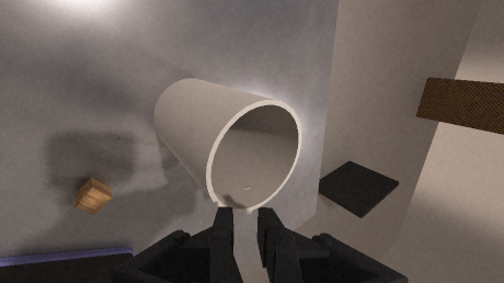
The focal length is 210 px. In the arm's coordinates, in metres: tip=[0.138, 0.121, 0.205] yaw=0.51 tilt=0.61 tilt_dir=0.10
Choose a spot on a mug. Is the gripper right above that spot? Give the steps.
Mug: at (243, 148)
Going straight down, the gripper lands at: (168, 140)
Gap right in the image ≈ 0.054 m
Gap up in the image ≈ -0.002 m
Image right, in the arm's axes = (cos(yaw), sin(yaw)) = (cos(0.51), sin(0.51)) = (0.873, 0.488)
Image up, in the arm's axes = (-sin(yaw), cos(yaw)) = (-0.488, 0.873)
Move = gap right × image right + gap up × image up = 0.054 × (0.873, 0.488) + (-0.002) × (-0.488, 0.873) = (0.048, 0.025) m
Goal = tip + move = (0.138, 0.121) + (0.048, 0.025) = (0.186, 0.146) m
Length of the move = √(0.048² + 0.025²) = 0.054 m
Lined up (within 0.02 m)? 0.054 ≥ 0.02, so no
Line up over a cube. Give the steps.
Cube: at (92, 196)
Going straight down, the gripper lands at: (168, 140)
Gap right in the image ≈ -0.070 m
Gap up in the image ≈ -0.029 m
Image right, in the arm's axes = (cos(yaw), sin(yaw)) = (cos(0.51), sin(0.51)) = (0.873, 0.488)
Image up, in the arm's axes = (-sin(yaw), cos(yaw)) = (-0.488, 0.873)
Move = gap right × image right + gap up × image up = -0.070 × (0.873, 0.488) + (-0.029) × (-0.488, 0.873) = (-0.047, -0.059) m
Goal = tip + move = (0.138, 0.121) + (-0.047, -0.059) = (0.091, 0.062) m
Length of the move = √((-0.047)² + (-0.059)²) = 0.075 m
Lined up to begin with (within 0.02 m)? 0.075 ≥ 0.02, so no
